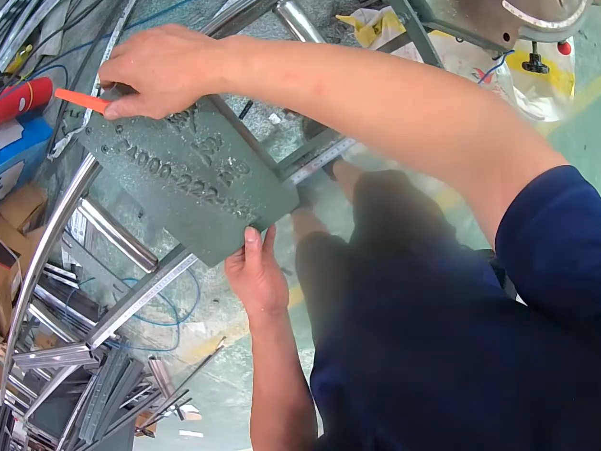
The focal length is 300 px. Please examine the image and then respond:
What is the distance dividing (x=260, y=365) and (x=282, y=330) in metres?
0.063

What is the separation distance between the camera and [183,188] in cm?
35.1

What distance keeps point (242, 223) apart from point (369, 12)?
97.2 cm

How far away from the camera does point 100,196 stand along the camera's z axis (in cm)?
113.3

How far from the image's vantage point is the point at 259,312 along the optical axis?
38.9cm

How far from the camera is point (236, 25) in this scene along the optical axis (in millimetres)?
312

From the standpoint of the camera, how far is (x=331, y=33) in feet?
2.990

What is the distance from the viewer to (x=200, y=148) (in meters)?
0.328

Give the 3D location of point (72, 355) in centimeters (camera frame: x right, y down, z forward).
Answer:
(-66.0, 35.6, 58.9)

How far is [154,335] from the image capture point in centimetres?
159.3

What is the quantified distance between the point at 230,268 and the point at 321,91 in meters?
0.284

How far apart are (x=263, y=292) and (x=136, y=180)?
226mm

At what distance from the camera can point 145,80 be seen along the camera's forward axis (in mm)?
219

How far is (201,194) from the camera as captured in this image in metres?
0.358

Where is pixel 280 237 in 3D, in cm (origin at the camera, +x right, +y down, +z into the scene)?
(-9.3, 5.5, 138.8)

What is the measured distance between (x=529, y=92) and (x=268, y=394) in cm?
103.2

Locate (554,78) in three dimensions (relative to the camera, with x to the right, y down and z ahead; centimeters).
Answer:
(75.2, -46.3, 55.4)
